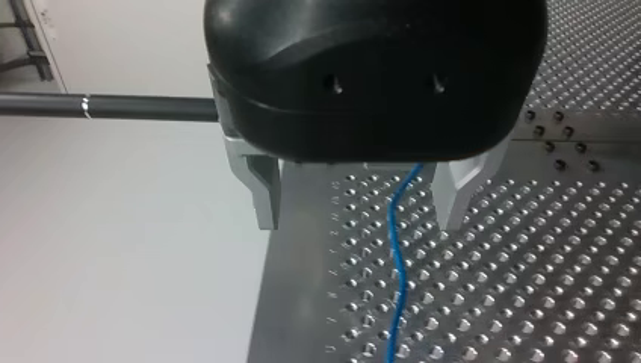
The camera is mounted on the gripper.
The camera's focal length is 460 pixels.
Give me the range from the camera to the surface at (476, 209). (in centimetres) It's about 37.8 cm away.
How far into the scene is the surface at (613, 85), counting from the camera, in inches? Maybe 21.8 in.
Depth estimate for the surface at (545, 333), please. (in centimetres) Depth: 28.8 cm.
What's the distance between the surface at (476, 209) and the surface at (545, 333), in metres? ~0.117 m
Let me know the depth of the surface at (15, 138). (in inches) Depth: 60.1 in.
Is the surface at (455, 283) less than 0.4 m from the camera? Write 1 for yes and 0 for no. 1
